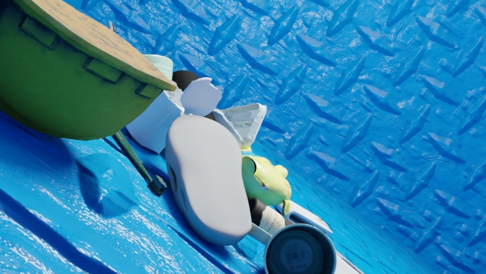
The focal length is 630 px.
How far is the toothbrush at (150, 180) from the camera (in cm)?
85.0
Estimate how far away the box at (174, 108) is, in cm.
98.0
